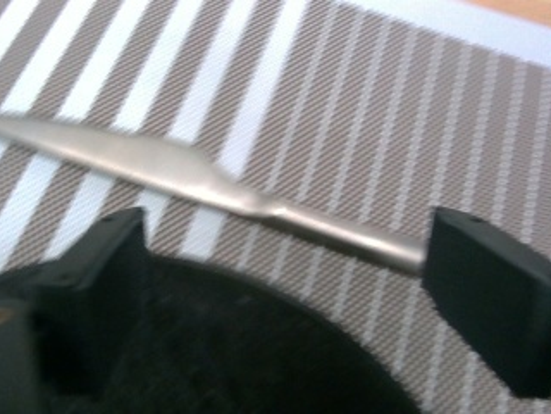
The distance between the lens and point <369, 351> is 4.4 in.
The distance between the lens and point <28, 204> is 5.2 in.
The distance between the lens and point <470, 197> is 6.1 in.
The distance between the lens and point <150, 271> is 4.3 in.
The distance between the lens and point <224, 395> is 4.3 in.
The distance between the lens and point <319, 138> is 6.1 in.
